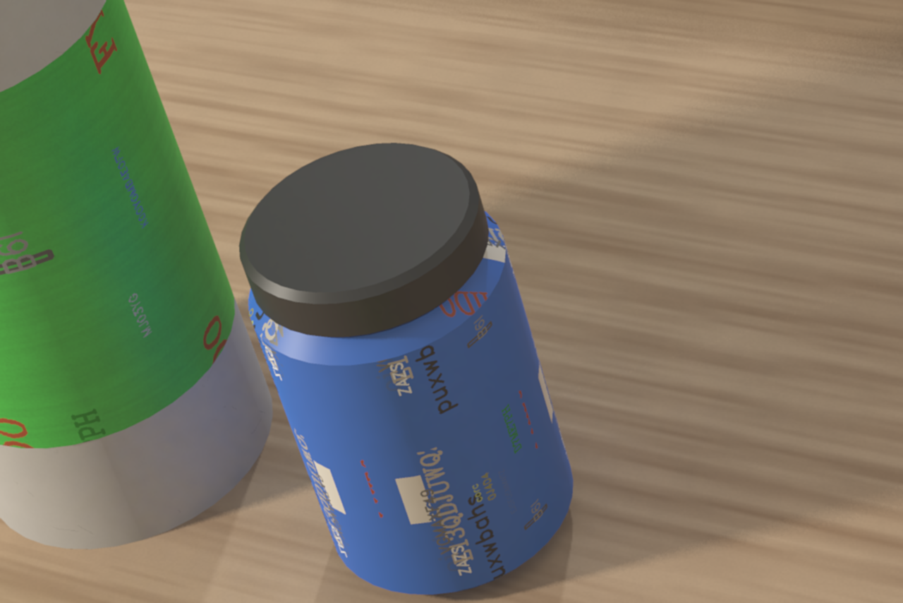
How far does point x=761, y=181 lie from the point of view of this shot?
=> 889 mm
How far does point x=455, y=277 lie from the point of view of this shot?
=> 727 mm
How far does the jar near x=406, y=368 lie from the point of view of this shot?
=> 729 mm
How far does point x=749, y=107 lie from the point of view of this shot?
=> 919 mm
